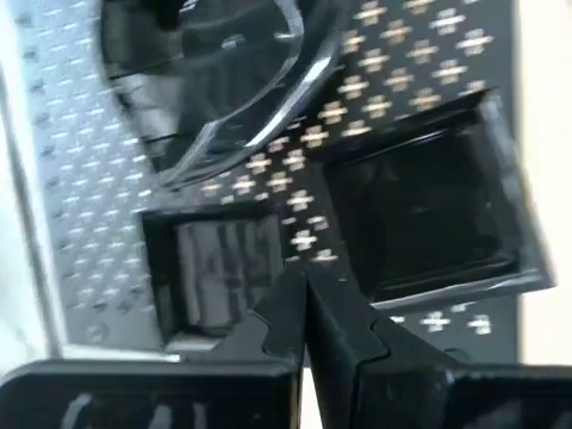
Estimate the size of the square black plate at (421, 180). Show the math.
Physical size ≈ 6.4 cm
Opposite edges: (340, 239), (524, 186)
Size in the image = sqrt((524 - 340)^2 + (239 - 186)^2) = 191 px
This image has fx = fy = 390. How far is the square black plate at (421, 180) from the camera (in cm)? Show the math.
Distance = focal length * physical size / size in the image = 390 * 6.4 / 191 = 13.1 cm
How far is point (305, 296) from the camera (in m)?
0.085
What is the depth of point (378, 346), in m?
0.063
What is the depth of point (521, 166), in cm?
12.8
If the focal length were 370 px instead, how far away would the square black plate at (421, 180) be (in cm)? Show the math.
Distance = focal length * physical size / size in the image = 370 * 6.4 / 191 = 12.4 cm
